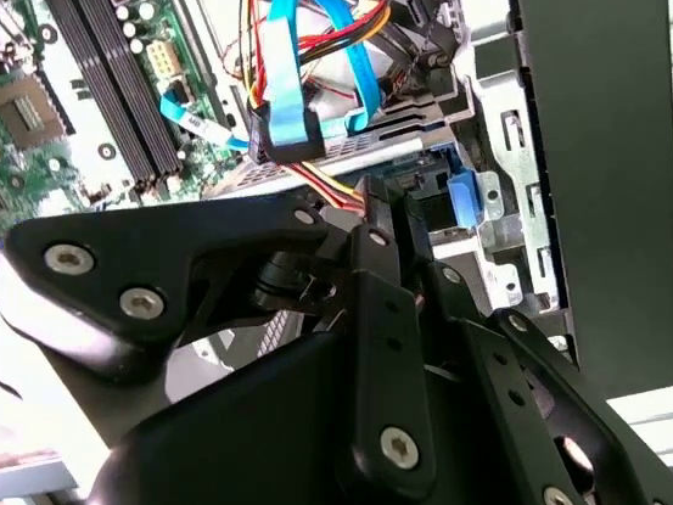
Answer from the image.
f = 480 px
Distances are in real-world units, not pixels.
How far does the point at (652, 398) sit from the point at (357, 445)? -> about 41.5 cm
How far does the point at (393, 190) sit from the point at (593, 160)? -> about 6.0 cm
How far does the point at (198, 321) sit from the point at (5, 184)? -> about 32.2 cm
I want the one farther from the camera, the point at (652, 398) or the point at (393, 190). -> the point at (652, 398)
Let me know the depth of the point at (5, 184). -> about 34.1 cm
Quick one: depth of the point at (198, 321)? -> about 9.9 cm
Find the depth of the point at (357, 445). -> about 6.2 cm
